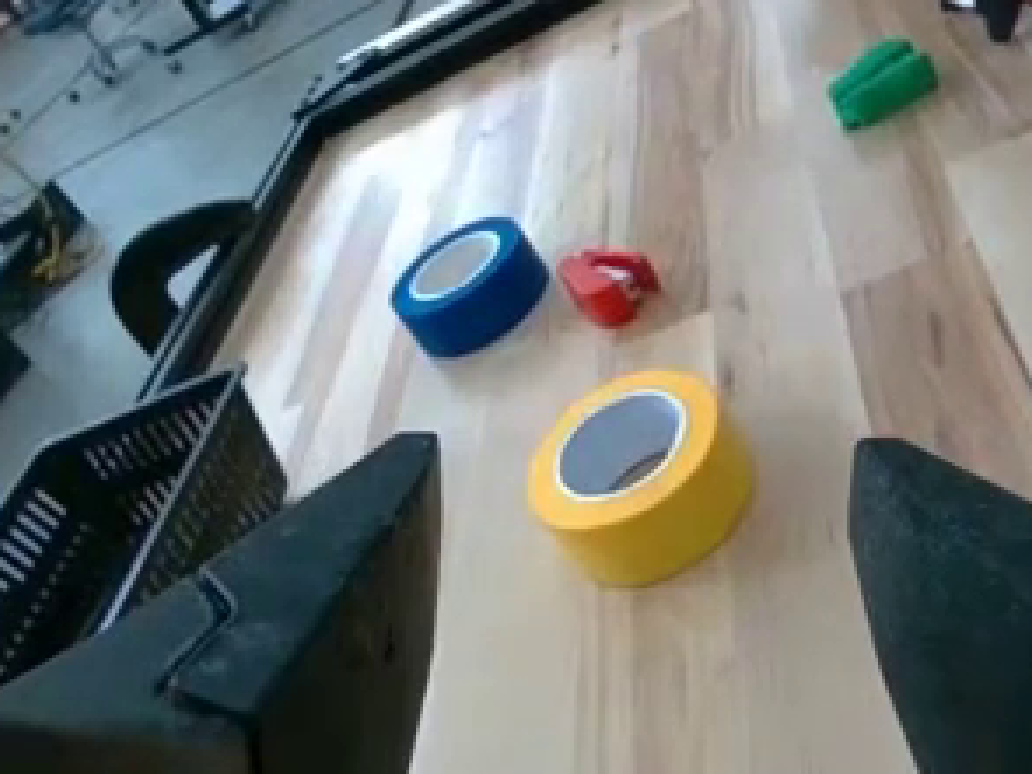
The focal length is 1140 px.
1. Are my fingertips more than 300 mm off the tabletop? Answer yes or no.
no
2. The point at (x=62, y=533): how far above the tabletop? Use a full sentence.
Measured up from the tabletop, the point at (x=62, y=533) is at 27 mm.
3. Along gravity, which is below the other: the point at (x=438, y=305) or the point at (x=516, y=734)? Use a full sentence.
The one that's lower is the point at (x=516, y=734).
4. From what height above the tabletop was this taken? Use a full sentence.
The lens's height over the tabletop is 215 mm.
